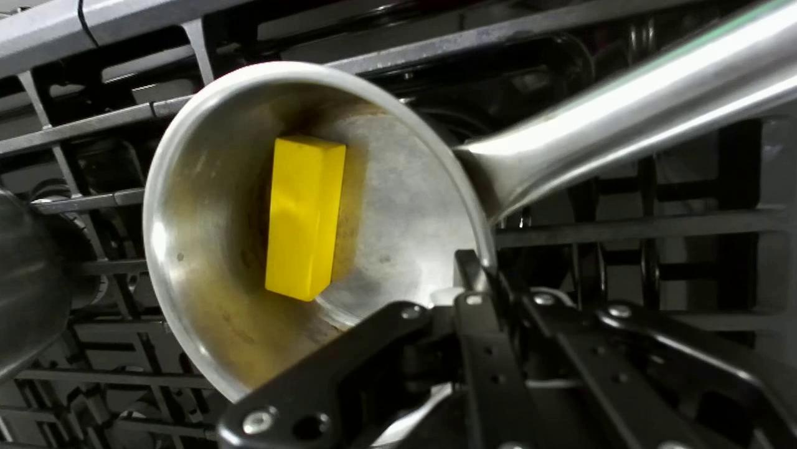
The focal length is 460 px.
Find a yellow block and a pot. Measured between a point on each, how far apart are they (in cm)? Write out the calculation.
Yellow block: pixel (305, 219), depth ≈ 22.1 cm
Pot: pixel (199, 237), depth ≈ 22.2 cm
Difference in the image plane ≈ 5.2 cm
Depth difference = 22.2 − 22.1 = 0.1 cm
Distance = √(difference in the image plane² + depth difference²) = √(5.2² + 0.1²) = 5.2 cm
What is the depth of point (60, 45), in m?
0.29
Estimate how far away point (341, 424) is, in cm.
8.8
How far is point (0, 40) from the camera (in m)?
0.30
